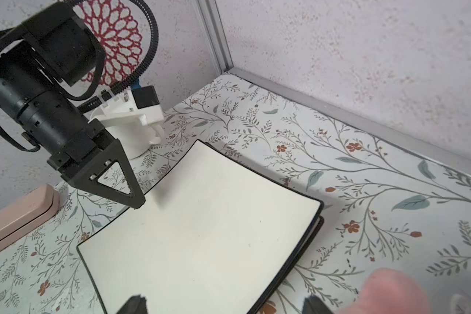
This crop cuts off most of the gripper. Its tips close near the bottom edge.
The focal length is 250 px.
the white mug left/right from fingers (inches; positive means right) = -6
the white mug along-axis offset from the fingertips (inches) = 14
